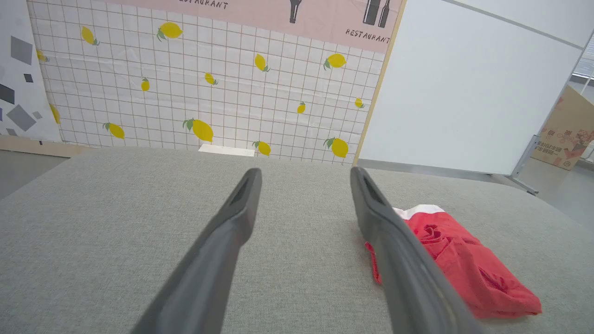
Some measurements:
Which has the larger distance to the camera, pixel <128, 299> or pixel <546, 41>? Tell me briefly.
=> Pixel <546, 41> lies farther out.
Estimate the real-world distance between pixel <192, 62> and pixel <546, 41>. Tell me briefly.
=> Somewhere around 1632 mm.
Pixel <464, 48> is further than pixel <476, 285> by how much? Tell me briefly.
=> Around 806 mm deeper.
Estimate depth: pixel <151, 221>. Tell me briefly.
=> Roughly 274 mm from the viewpoint.
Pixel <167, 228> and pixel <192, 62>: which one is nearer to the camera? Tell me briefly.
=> Pixel <167, 228> is nearer.
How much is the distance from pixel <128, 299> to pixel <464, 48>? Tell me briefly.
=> Around 1394 mm.
